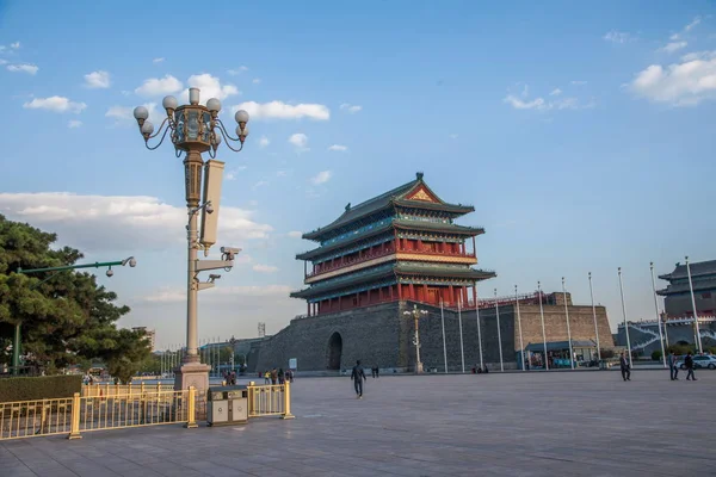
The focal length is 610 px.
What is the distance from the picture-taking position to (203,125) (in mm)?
16188

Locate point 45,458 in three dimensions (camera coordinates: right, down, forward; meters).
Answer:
(-4.95, 3.49, 9.69)

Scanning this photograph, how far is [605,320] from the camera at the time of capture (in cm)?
5331

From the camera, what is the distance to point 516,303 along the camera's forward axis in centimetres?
5000

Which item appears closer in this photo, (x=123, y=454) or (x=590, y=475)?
(x=590, y=475)

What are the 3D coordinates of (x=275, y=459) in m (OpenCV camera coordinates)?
(-1.19, 3.17, 8.76)

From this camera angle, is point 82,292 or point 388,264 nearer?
point 82,292

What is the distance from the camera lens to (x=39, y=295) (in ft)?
63.5

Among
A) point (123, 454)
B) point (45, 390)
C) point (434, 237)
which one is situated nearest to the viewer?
point (123, 454)

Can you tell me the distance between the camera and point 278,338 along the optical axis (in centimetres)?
7269

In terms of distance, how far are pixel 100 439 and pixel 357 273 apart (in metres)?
50.7

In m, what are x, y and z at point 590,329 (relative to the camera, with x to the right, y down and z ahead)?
(19.74, 7.76, 51.97)

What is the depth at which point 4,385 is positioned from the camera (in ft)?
55.5

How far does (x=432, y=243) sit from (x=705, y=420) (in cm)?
4876

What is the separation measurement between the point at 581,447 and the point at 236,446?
17.9ft

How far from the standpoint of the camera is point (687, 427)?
1052cm

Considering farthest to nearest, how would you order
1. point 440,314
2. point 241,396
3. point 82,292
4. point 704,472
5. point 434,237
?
point 434,237
point 440,314
point 82,292
point 241,396
point 704,472

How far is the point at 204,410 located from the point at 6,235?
10.5m

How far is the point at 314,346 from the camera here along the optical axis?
6588 cm

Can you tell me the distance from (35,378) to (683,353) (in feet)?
148

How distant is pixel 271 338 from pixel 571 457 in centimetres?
6843

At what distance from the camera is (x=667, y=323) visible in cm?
5869

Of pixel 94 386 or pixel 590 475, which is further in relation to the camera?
pixel 94 386
